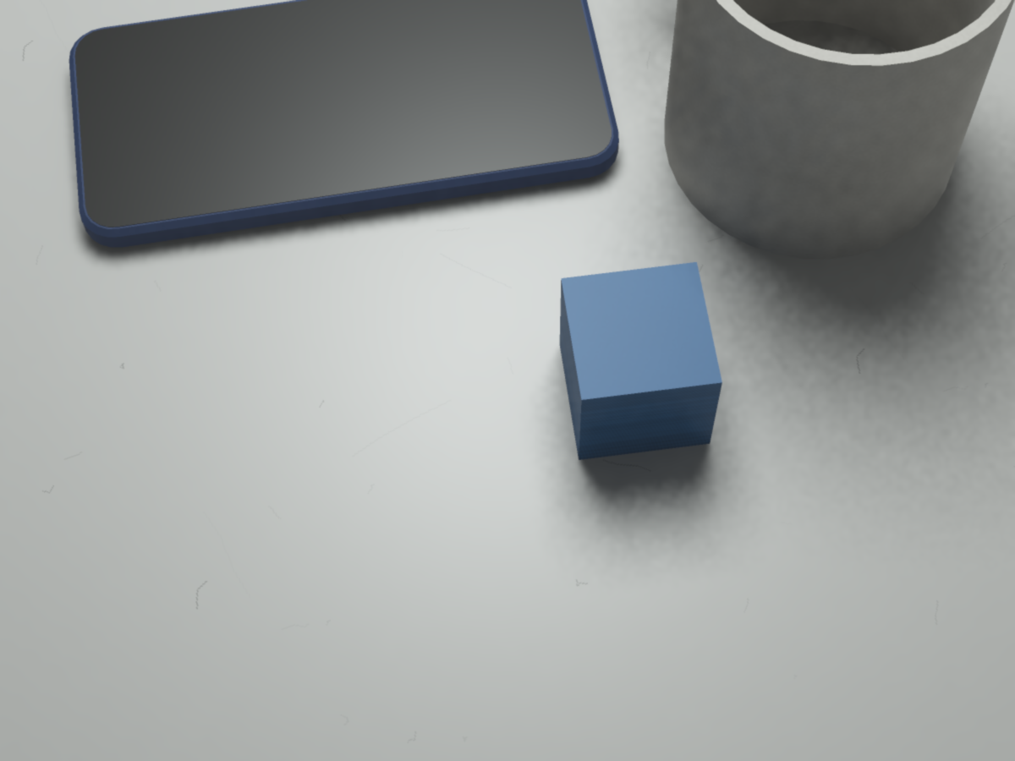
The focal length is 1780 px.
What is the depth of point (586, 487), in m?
0.429
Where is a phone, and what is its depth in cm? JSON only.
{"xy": [331, 111], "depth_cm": 47.1}
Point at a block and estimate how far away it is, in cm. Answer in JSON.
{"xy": [639, 360], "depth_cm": 40.8}
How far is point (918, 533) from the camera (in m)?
0.422
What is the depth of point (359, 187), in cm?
46.0
